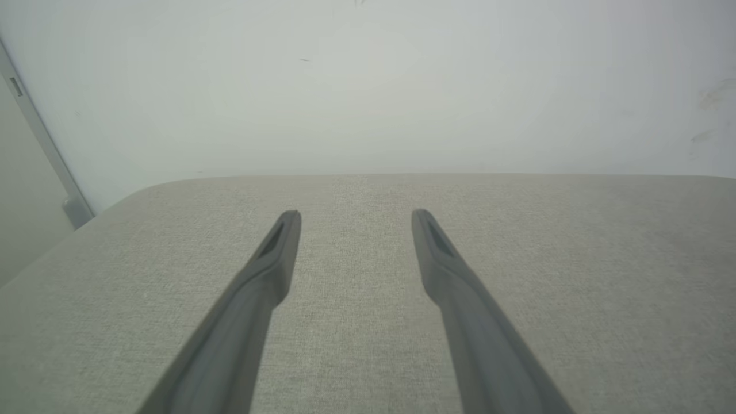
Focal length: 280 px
Say the depth of point (442, 99).
Answer:
Measured from the camera, point (442, 99) is 55.9cm away.
What's the length of the vector from point (126, 232) to point (442, 99)?
Answer:
The distance from point (126, 232) to point (442, 99) is 55.2cm.
does point (72, 284) sit further than 16cm away from the lens
Answer:
Yes.
what depth is point (528, 142) at
Answer:
From the lens, point (528, 142) is about 59.9cm away.
Checking: how far is point (319, 295) from point (72, 284)?
Answer:
A string stretched from point (319, 295) to point (72, 284) would measure 25.1cm.
